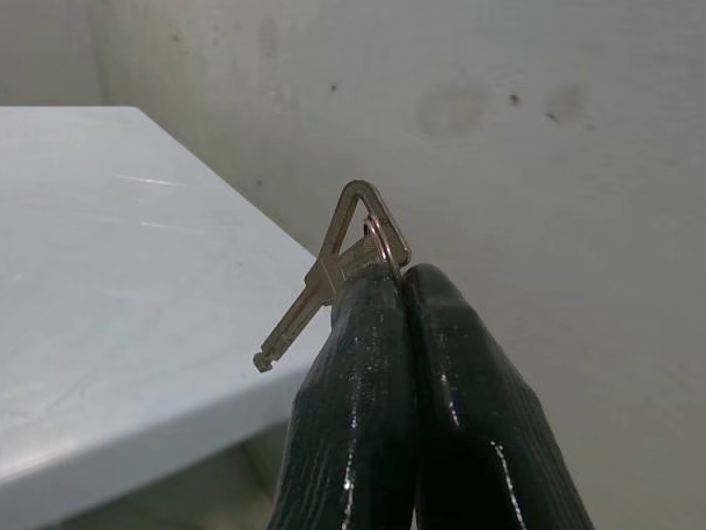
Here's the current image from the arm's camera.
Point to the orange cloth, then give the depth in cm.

I can't spot any orange cloth.

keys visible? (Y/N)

Y

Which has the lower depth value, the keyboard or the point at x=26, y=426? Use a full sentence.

The camera can't see the keyboard from here.

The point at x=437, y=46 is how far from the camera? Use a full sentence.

The range from the camera to the point at x=437, y=46 is 36.7 centimetres.

